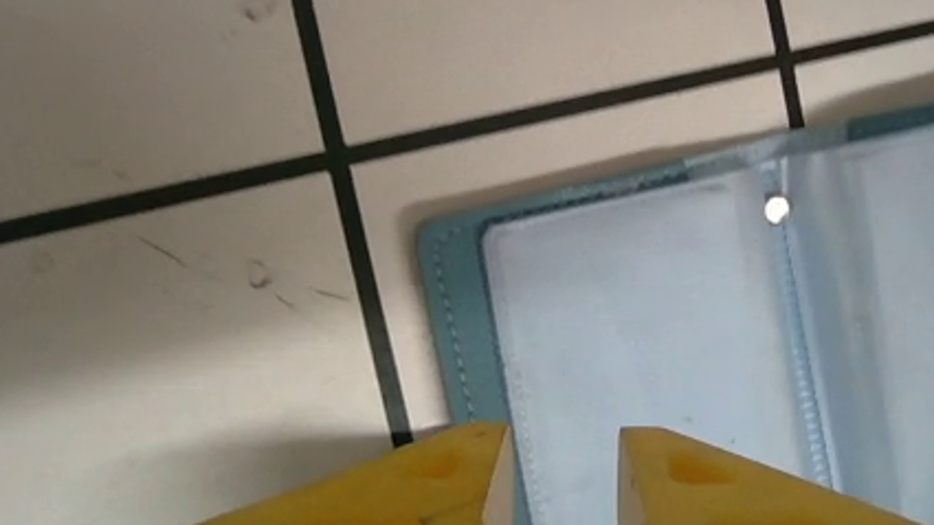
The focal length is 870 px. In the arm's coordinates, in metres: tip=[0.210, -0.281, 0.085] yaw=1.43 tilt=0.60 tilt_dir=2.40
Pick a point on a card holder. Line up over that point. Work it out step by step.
Card holder: pixel (897, 343)
Spot straight below the gripper: (417, 338)
Offset right in the picture ≈ 0.105 m
Offset up in the picture ≈ -0.006 m
Picture right, in the arm's axes = (cos(yaw), sin(yaw)) = (cos(1.43), sin(1.43)) = (0.140, 0.990)
Picture up, in the arm's axes = (-sin(yaw), cos(yaw)) = (-0.990, 0.140)
Move = offset right × picture right + offset up × picture up = 0.105 × (0.140, 0.990) + (-0.006) × (-0.990, 0.140) = (0.021, 0.103) m
Goal = tip + move = (0.210, -0.281) + (0.021, 0.103) = (0.231, -0.178) m
Distance to move = √(0.021² + 0.103²) = 0.105 m
Lined up already (within 0.02 m)? 0.105 ≥ 0.02, so no
